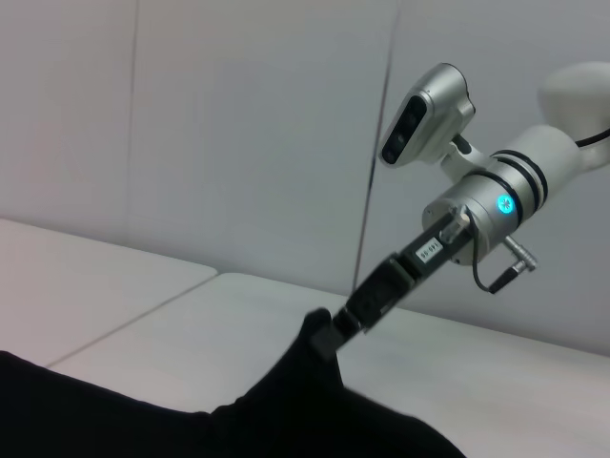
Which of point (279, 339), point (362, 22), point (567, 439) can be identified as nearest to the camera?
point (567, 439)

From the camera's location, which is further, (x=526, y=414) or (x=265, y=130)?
(x=265, y=130)

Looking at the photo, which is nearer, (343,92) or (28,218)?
(343,92)

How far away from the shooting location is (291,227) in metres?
0.863

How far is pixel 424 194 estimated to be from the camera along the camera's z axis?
2.624 feet

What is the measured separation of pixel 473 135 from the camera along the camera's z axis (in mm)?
767

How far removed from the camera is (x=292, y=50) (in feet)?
2.658

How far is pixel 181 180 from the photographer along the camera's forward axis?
0.898 meters

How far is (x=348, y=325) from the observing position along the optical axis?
44.2 cm

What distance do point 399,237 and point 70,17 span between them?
59.9 centimetres

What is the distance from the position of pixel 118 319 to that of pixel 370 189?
38.0 cm

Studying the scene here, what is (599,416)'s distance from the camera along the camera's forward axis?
57.7cm

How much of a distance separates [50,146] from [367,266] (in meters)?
0.548

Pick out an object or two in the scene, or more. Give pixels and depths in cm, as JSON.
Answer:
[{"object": "white table", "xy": [238, 314], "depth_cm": 71.6}, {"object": "black shirt", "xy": [286, 410], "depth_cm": 44.4}]

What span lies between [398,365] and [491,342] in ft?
0.582

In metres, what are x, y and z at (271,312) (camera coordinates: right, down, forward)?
(-0.035, 0.102, 0.738)

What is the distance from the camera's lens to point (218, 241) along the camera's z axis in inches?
35.44

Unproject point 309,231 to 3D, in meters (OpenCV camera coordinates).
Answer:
(0.016, -0.002, 0.856)
